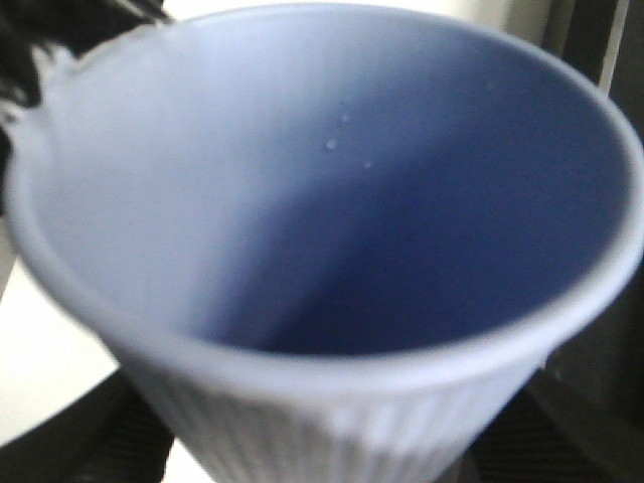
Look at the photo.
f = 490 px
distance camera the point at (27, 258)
5.8 cm

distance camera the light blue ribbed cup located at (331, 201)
13.3 cm

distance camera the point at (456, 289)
12.0 cm

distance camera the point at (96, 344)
35.4 cm

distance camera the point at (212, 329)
13.2 cm

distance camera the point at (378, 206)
13.0 cm

